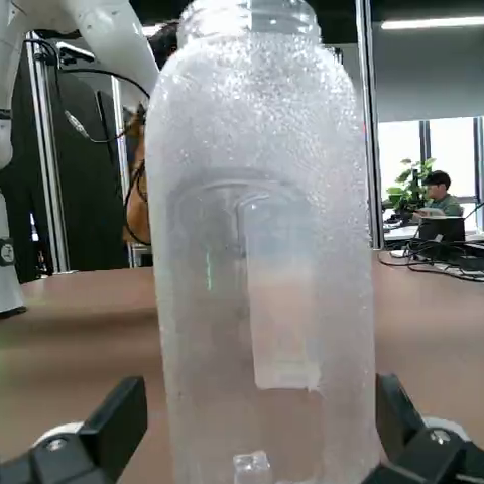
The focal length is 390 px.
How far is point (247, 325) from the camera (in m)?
0.135
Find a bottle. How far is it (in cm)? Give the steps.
Position in the image: (265, 253)
Edge pixels: (152, 249), (368, 236)
Apparent size = sqrt((368 - 152)^2 + (249 - 236)^2) = 216 px
True size ≈ 7.9 cm
Distance from the camera = focal length * true size / apparent size = 390 * 7.9 / 216 = 14.3 cm
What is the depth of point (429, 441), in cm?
9.7
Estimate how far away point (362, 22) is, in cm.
136.7
